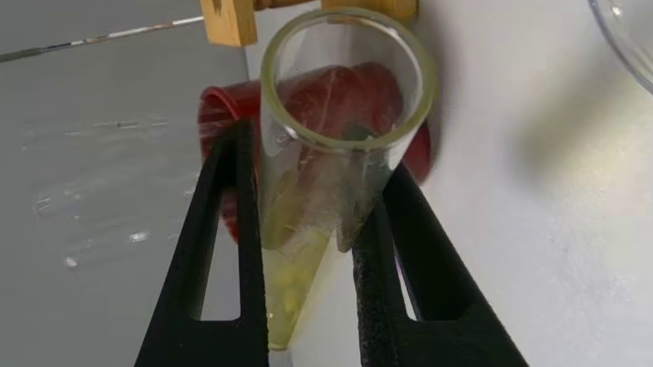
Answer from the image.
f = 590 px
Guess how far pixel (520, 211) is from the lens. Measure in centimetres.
24.8 cm
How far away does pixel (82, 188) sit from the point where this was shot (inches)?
16.8 in
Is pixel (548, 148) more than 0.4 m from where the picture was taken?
no
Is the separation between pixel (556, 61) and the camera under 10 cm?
no
